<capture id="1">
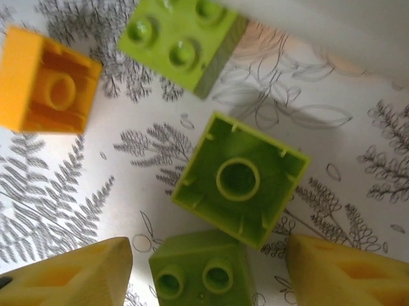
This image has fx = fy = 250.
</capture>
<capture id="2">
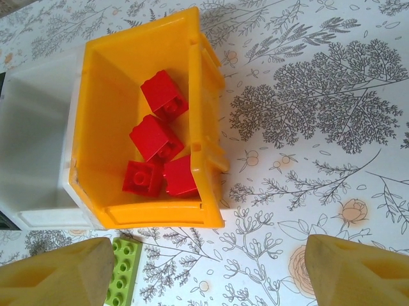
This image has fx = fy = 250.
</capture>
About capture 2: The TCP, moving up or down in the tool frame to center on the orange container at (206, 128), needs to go 8 millimeters up.
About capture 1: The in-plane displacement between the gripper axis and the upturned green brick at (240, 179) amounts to 10 millimeters right and 29 millimeters up.
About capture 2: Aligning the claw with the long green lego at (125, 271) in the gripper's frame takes 80 millimeters left and 136 millimeters down.
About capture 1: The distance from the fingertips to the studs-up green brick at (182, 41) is 73 millimeters.
